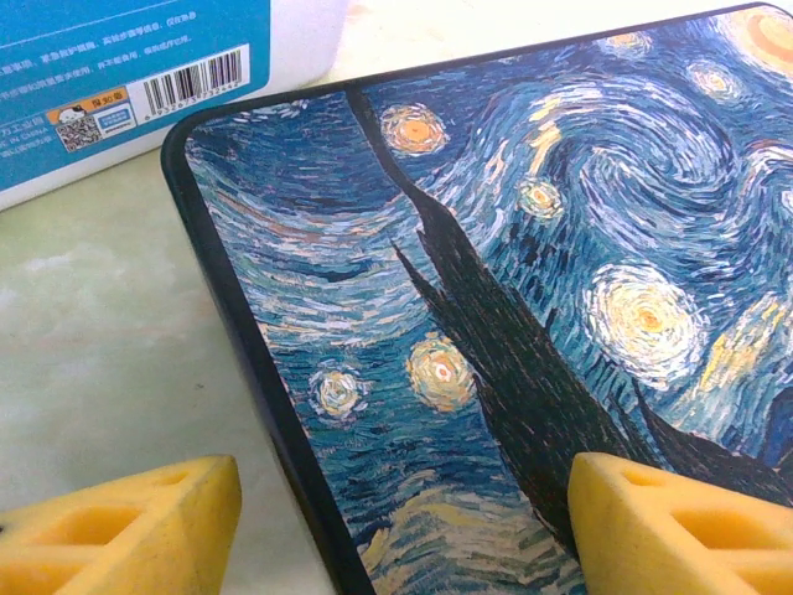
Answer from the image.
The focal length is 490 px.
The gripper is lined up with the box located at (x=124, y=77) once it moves 3.6 inches to the left and 2.3 inches up.
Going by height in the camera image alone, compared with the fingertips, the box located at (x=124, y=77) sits higher.
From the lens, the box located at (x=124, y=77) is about 6.2 inches away.
